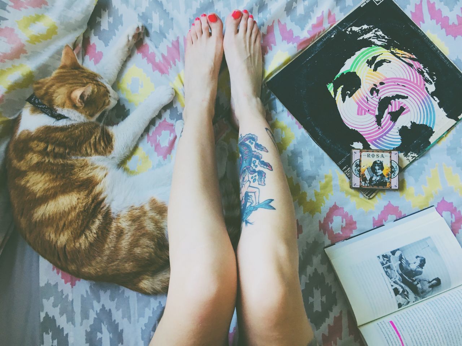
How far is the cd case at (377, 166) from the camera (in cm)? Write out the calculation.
Opposite edges: (350, 169), (399, 169)
Physical size ≈ 12.4 cm
Size in pixels = 399 - 350 = 49 px
Focal length ≈ 320 px
Depth = focal length * physical size / size in pixels = 320 * 12.4 / 49 = 81.0 cm
